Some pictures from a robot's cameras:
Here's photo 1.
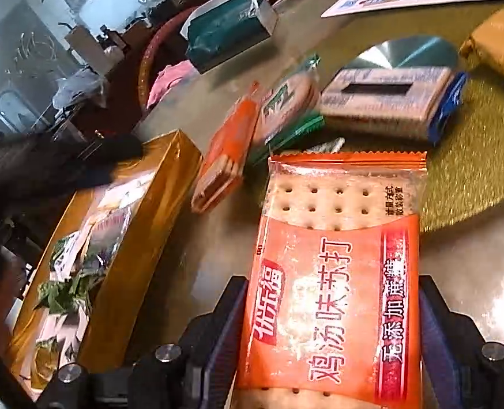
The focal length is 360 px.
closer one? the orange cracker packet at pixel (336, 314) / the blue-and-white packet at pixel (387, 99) It looks like the orange cracker packet is nearer.
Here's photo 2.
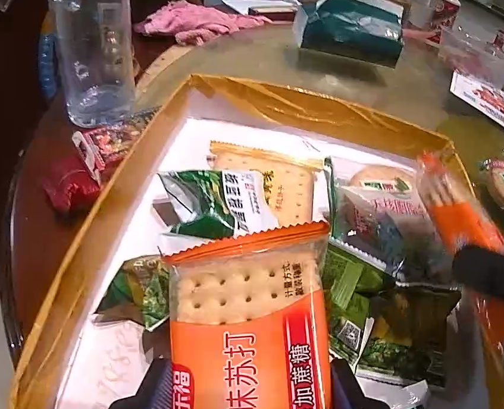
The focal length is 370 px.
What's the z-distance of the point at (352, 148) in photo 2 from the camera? Depth: 11.9 inches.
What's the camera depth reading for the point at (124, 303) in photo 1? I'd estimate 10.4 inches.
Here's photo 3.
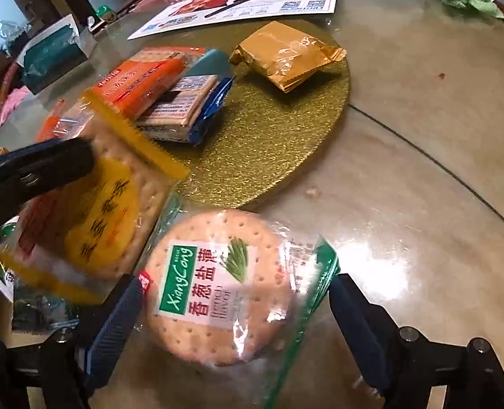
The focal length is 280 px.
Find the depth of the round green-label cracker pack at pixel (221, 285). The camera is 4.5 inches from the round green-label cracker pack at pixel (221, 285).
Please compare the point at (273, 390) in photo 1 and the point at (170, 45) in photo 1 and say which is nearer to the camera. Pretty sure it's the point at (273, 390) in photo 1.
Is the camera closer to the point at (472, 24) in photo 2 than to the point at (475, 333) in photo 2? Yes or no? no
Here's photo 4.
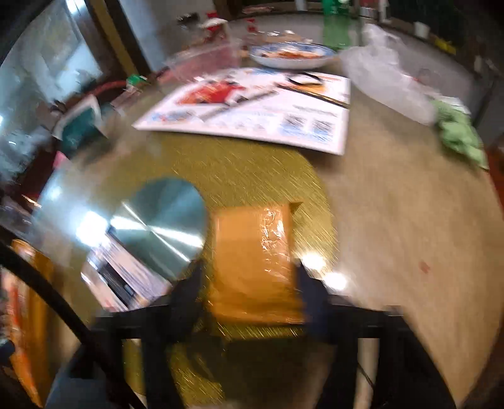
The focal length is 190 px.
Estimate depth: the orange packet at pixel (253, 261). Depth: 4.0 inches.
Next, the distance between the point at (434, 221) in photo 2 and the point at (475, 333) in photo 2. That's roughly 3.5 inches.
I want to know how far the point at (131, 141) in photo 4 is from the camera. Depth: 11.6 inches.
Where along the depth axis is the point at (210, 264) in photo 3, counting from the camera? 4.7 inches or so.
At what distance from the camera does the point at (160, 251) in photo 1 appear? Roughly 11.9 inches from the viewpoint.
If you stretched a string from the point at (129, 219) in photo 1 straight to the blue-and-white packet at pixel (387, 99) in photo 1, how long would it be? It's about 9.7 inches.
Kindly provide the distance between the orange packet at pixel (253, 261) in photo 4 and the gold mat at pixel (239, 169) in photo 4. About 3.8 inches apart.
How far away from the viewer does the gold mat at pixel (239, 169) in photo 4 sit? Somewhere near 6.9 inches.
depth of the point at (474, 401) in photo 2 The depth is 6.1 inches.
